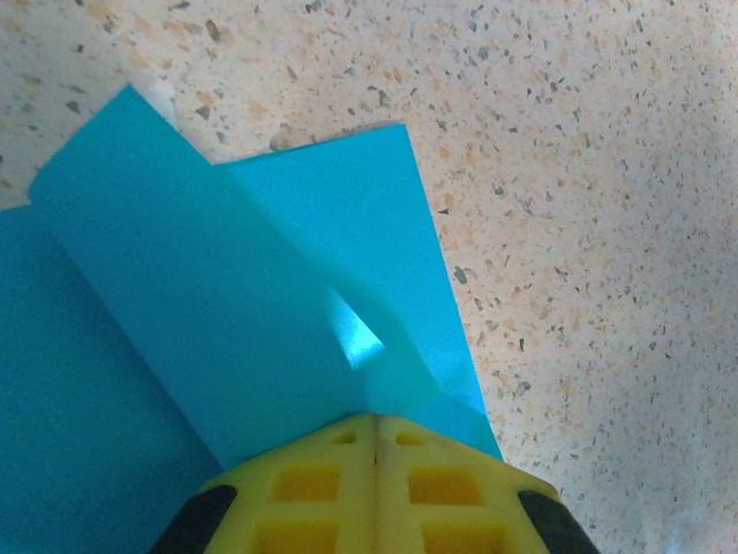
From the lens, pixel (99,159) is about 2.6 in away.
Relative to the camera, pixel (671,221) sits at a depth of 6.6 in.
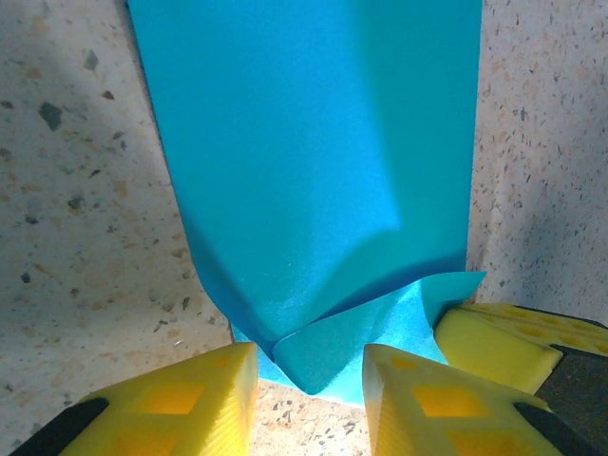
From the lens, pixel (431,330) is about 5.6 in away.
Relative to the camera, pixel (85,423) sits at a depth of 2.3 in.
